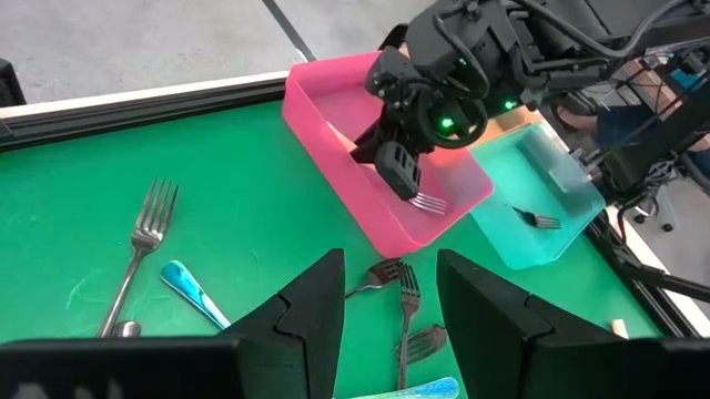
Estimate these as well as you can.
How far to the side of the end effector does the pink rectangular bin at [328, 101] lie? About 0.053 metres to the left, I think.
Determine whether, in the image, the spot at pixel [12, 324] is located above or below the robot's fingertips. The spot at pixel [12, 324] appears below the robot's fingertips in the image.
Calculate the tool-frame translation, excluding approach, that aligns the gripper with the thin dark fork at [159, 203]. Move the gripper 0.195 metres to the left and 0.057 metres down.
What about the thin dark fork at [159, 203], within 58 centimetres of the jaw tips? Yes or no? Yes.
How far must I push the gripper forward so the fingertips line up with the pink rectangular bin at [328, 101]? Roughly 0.422 metres ahead of the tips.
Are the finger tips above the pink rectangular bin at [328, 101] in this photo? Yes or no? No.
